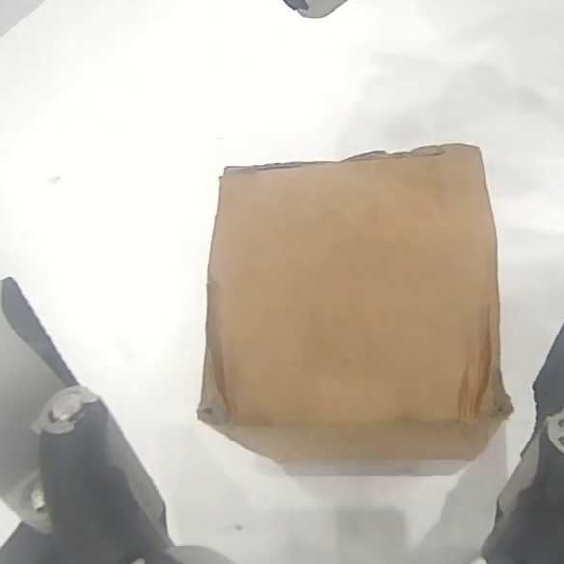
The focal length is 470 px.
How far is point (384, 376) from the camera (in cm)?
11.2
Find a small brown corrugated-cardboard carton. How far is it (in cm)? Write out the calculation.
Pixel: (354, 286)
Edge pixels: (206, 325), (498, 298)
Size in pixels = sqrt((498 - 206)**2 + (325 - 298)**2) = 293 px
Real size ~ 7.5 cm
Distance = focal length * real size / size in pixels = 470 * 7.5 / 293 = 12.0 cm
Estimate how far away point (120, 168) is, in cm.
28.2
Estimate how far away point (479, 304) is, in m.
0.114
